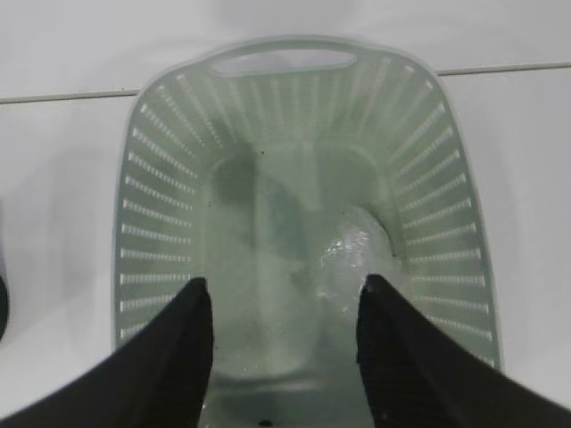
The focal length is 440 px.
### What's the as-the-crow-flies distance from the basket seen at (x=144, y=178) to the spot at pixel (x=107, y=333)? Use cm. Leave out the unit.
11.1

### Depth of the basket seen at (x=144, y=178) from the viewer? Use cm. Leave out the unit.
22.4

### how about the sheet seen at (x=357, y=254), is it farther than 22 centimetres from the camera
Yes.

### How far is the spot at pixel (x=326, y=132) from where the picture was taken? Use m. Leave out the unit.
0.278

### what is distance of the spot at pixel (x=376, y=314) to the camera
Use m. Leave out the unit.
0.101

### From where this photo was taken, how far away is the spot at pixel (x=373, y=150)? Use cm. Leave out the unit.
27.3

